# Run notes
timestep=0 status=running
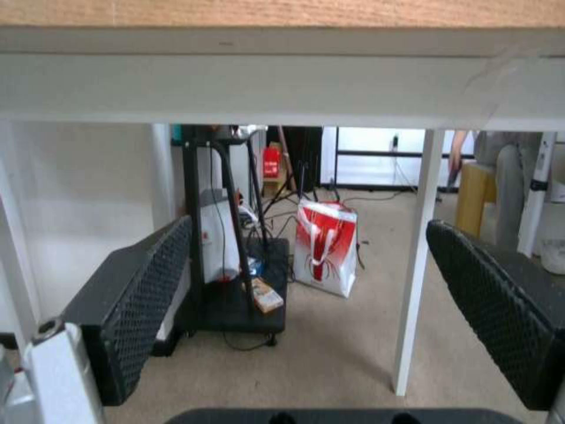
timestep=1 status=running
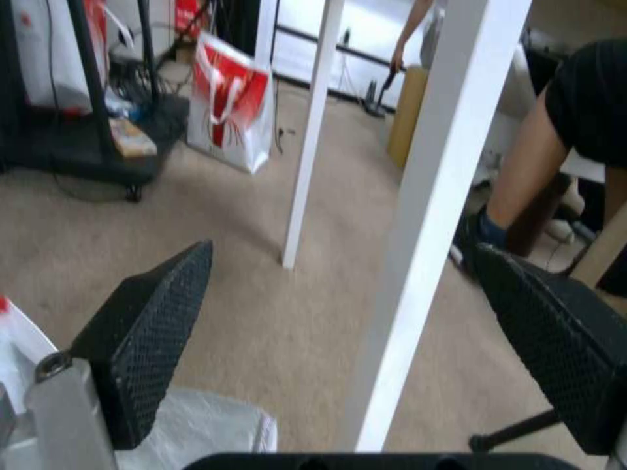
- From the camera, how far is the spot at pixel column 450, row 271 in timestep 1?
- It's 106.4 cm away.
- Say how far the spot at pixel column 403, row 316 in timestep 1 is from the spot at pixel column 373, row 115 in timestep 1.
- Straight line: 267.4 cm.
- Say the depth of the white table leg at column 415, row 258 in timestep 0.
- Looks like 79.8 cm.
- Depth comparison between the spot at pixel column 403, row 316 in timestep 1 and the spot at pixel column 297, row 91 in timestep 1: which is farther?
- It would be the spot at pixel column 297, row 91 in timestep 1.
